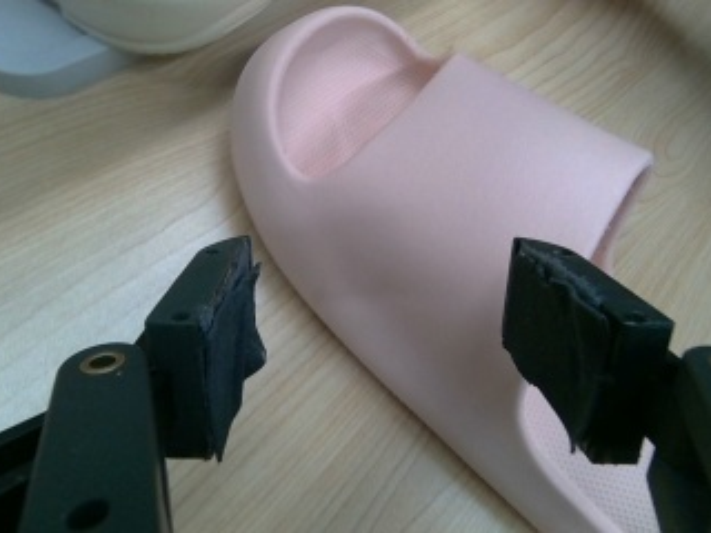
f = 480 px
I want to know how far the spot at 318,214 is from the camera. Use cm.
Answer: 15.4cm
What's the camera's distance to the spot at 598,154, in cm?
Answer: 14.5cm
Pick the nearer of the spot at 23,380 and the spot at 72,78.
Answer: The spot at 23,380
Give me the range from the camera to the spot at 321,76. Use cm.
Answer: 18.5cm
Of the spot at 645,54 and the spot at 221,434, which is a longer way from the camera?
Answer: The spot at 645,54
